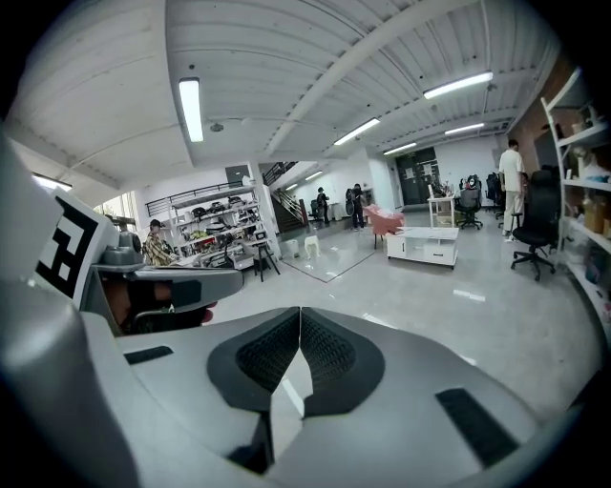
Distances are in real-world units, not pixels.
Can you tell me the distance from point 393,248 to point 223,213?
10.595ft

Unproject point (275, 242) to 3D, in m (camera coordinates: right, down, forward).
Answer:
(-0.703, 0.093, 3.685)

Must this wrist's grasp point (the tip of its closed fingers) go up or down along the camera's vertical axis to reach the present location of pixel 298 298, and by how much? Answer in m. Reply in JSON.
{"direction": "down", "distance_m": 0.713}

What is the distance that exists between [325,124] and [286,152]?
1510mm

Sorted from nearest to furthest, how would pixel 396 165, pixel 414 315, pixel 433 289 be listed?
pixel 414 315 < pixel 433 289 < pixel 396 165

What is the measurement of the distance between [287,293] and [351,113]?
372.4 cm

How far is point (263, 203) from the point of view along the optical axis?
354.7 cm

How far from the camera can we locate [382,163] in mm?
4744

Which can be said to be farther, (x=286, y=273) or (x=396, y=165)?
(x=396, y=165)

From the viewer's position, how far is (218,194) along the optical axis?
2781 mm

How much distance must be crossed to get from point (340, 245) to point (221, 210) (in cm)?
286.2

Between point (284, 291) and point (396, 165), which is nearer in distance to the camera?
point (284, 291)

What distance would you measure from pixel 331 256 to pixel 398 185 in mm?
4863

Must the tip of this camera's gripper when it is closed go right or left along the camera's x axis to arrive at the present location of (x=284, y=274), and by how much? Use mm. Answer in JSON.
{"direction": "left", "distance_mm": 334}

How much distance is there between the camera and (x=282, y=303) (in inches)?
68.24

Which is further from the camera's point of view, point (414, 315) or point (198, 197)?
point (198, 197)

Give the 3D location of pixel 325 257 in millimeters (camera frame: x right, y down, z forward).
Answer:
(467, 393, 2964)

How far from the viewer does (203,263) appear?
2.537 metres

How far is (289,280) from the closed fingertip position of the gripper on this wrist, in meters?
2.326

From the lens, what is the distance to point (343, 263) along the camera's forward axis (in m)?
2.481

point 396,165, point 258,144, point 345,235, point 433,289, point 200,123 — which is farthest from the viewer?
point 396,165

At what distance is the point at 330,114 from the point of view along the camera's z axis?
7.959 ft

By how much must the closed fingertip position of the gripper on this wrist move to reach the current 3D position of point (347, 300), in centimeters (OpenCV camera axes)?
(50.1, 63.7, 139.2)

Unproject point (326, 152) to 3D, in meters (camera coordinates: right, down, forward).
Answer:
(0.788, -2.933, 4.402)

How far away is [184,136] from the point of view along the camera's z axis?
1747mm

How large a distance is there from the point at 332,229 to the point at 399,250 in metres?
3.251

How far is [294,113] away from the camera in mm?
2109
